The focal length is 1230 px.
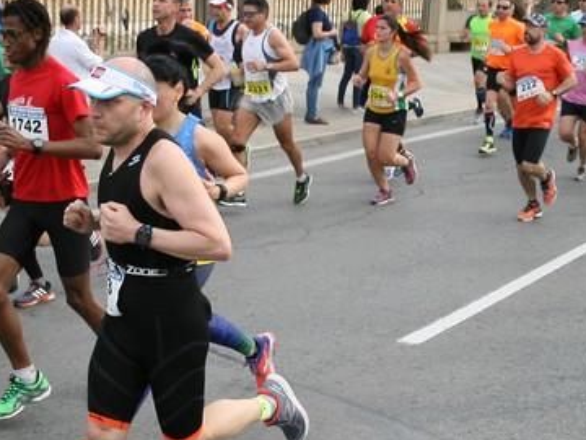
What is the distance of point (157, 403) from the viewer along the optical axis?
14.1 ft

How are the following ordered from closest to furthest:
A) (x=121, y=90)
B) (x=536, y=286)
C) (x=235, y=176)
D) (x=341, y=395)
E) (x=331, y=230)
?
(x=121, y=90)
(x=235, y=176)
(x=341, y=395)
(x=536, y=286)
(x=331, y=230)

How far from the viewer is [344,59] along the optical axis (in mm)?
18721

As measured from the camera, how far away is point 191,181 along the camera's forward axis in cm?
414

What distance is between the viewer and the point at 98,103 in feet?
13.6

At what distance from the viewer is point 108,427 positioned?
166 inches

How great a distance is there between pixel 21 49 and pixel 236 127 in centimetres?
524

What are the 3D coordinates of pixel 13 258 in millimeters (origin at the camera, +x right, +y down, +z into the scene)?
(-1280, 179, 5767)

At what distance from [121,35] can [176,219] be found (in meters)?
19.2

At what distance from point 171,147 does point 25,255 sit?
1.93 metres

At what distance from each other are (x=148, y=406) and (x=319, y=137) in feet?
30.8

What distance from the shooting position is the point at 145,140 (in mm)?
4225

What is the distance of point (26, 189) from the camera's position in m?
5.98

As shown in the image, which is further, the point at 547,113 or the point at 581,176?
the point at 581,176

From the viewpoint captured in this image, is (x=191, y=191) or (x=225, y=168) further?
(x=225, y=168)

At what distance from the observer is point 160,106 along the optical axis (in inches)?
205

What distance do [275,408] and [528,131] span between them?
611 centimetres

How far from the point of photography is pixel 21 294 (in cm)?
805

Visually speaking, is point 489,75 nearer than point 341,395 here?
No

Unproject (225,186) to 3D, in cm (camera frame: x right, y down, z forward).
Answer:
(-28, -14, 519)

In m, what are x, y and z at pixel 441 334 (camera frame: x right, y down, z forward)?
(0.90, 0.70, 7.41)

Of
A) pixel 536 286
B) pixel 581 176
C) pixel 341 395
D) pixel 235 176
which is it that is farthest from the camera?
pixel 581 176

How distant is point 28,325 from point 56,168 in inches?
72.3
